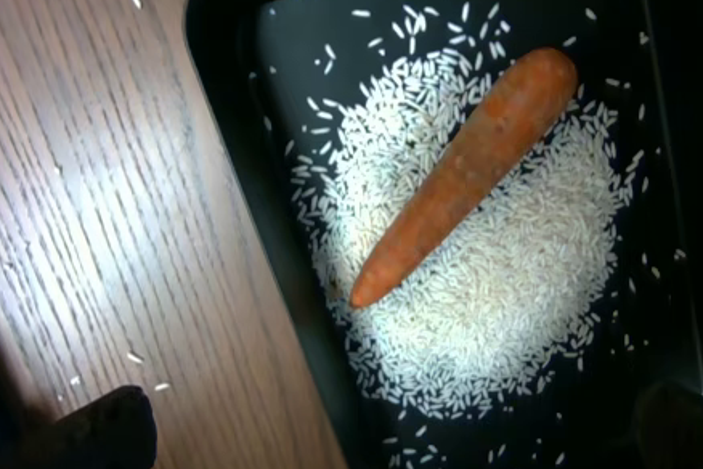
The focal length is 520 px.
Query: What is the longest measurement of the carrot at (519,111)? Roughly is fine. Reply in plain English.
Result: About 129 mm, I think.
